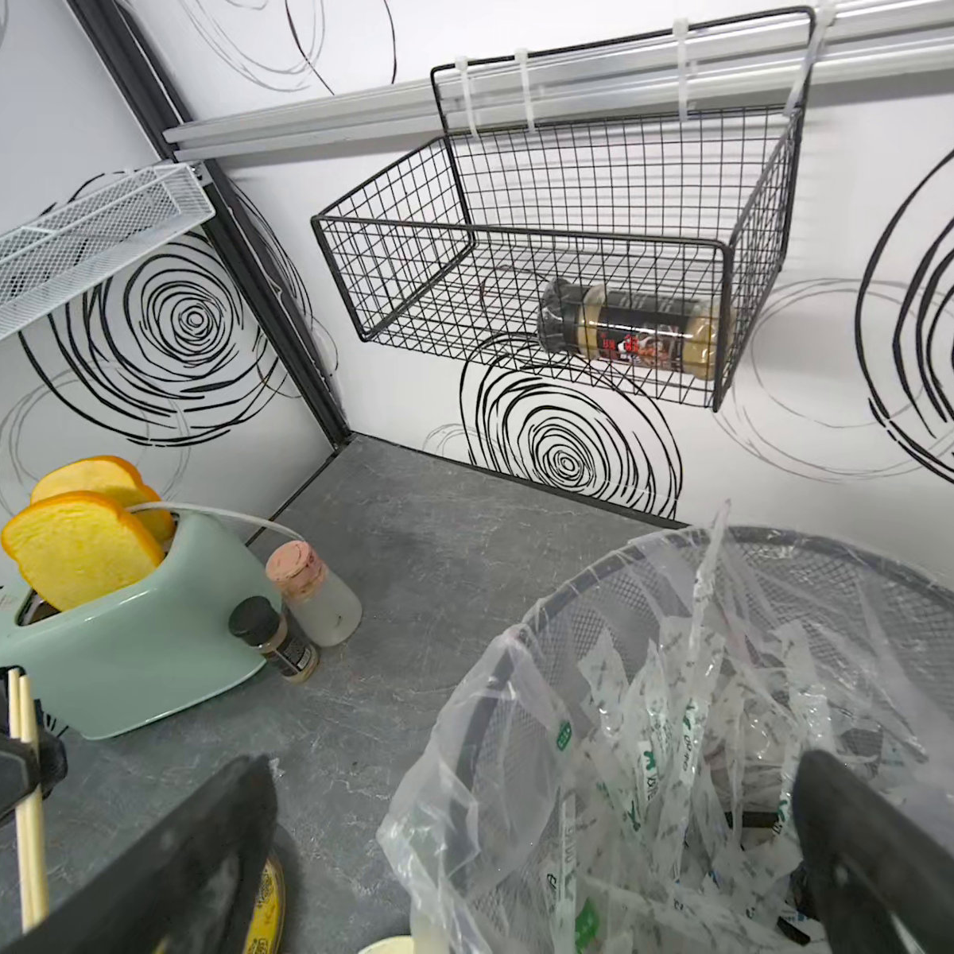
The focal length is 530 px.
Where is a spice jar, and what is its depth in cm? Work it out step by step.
Pixel: (319, 601)
Edge pixels: (279, 547), (347, 636)
Apparent size = sqrt((347 - 279)^2 + (636 - 547)^2) = 112 px
Physical size: about 12.0 cm
Depth = focal length * physical size / apparent size = 530 * 12.0 / 112 = 56.8 cm
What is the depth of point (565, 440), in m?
0.66
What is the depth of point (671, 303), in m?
0.28
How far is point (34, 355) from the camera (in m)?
0.57
